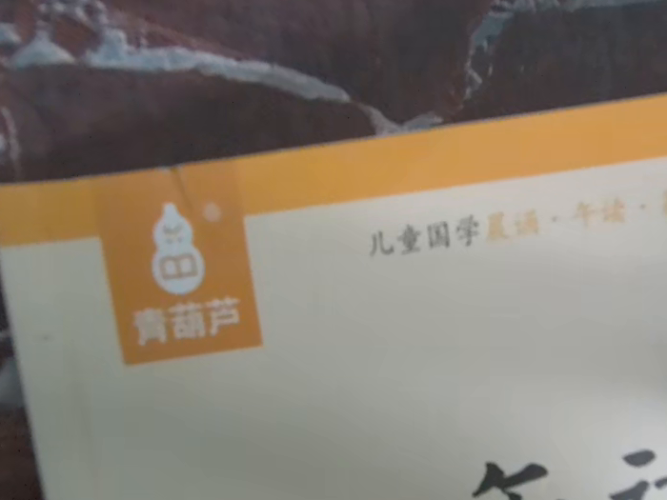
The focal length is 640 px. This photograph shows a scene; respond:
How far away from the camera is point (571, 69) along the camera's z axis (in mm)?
152

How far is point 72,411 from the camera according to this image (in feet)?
0.311

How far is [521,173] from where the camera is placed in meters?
0.097

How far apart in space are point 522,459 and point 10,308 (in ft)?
0.264

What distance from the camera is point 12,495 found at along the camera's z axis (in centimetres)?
9.4

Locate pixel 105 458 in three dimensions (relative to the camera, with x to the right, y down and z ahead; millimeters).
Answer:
(-33, 29, 94)

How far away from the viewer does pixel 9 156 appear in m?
0.101

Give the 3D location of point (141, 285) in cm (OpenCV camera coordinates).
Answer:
(-2.7, 0.6, 9.5)

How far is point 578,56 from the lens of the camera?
0.154m

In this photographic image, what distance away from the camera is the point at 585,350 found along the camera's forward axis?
100 millimetres

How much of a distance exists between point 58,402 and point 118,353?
1.1 centimetres

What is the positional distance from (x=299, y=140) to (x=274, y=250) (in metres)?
0.030

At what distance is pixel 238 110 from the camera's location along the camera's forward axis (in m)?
0.116

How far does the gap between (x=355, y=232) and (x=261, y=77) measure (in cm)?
3.6

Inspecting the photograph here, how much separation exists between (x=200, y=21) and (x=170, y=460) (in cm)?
6.7

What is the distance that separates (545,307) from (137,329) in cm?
6.2

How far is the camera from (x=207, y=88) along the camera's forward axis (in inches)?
4.50

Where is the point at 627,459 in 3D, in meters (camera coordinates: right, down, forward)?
(0.050, 0.033, 0.100)
